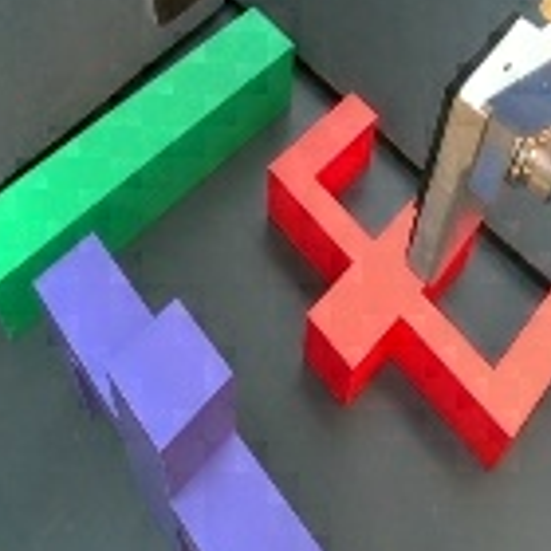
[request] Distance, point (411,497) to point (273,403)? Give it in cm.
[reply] approx 7.1 centimetres
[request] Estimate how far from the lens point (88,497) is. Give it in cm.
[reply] About 28.2 centimetres from the camera.
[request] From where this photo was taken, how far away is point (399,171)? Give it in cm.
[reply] 37.0 centimetres or so.
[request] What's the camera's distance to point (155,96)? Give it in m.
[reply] Looks like 0.340 metres.
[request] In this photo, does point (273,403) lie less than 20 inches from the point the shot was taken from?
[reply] yes
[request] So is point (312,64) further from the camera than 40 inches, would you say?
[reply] no
